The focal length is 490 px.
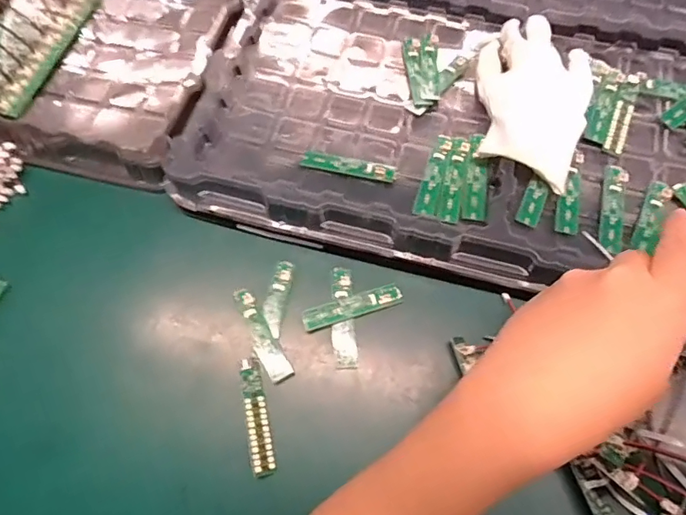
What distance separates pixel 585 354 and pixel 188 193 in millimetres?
343

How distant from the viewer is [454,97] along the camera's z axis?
46.2cm

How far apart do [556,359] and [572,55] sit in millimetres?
365

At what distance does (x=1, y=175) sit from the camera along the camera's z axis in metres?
0.467

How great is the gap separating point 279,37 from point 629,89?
34.1 centimetres

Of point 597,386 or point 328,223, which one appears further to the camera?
point 328,223

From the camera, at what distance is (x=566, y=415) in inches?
7.52

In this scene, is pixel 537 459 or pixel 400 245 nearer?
pixel 537 459

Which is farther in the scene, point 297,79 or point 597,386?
point 297,79

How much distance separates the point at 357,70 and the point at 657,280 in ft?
1.187

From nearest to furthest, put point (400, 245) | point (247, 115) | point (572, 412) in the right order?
point (572, 412), point (400, 245), point (247, 115)

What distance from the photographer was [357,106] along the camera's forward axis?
1.516 ft

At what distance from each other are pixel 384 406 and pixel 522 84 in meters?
0.349

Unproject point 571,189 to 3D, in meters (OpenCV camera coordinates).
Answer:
(0.197, -0.058, 0.416)

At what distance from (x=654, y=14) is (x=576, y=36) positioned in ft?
0.324

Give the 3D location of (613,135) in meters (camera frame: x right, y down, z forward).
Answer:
(0.244, -0.110, 0.434)

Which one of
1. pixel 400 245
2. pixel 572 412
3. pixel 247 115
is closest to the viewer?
pixel 572 412

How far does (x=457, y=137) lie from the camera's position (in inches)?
17.14

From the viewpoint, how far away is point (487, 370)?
20.9 cm

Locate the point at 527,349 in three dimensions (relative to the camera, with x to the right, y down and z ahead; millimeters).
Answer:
(77, 38, 205)

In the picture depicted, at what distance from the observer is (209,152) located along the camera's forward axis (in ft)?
1.469

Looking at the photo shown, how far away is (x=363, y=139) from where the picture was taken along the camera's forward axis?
1.471 ft

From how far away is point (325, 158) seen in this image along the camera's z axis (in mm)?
437
